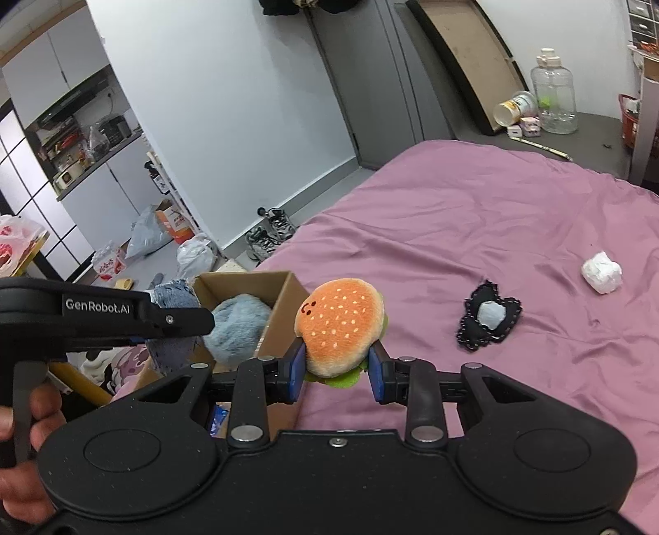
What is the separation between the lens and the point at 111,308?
4.08 inches

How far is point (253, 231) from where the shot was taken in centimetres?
125.9

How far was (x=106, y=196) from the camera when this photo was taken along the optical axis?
5.943 ft

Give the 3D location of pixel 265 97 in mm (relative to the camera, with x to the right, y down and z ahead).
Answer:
(-336, -808, 1236)

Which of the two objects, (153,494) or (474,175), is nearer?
(153,494)

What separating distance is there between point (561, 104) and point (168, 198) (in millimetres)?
1900

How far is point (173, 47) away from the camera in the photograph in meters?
0.884

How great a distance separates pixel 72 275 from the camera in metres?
2.173

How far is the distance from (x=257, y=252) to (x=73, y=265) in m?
2.352

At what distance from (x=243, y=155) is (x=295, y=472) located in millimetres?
1439

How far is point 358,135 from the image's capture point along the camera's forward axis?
1.571m

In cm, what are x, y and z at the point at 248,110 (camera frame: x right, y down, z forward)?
(-40.5, -73.0, 121.8)

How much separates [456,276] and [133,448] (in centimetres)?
34.9

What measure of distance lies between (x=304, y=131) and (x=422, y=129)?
58.5 cm

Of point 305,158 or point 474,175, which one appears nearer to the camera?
point 474,175

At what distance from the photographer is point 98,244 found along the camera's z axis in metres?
1.898

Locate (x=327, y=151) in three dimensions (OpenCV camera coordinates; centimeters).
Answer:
(-5.3, -64.4, 156.2)

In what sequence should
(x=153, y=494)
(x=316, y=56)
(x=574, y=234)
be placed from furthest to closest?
1. (x=316, y=56)
2. (x=574, y=234)
3. (x=153, y=494)

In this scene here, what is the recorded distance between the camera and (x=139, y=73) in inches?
33.95

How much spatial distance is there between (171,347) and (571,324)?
34.1cm

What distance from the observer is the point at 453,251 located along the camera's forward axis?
36.9 centimetres

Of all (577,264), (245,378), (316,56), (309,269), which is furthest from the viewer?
(316,56)

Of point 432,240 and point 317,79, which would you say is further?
point 317,79
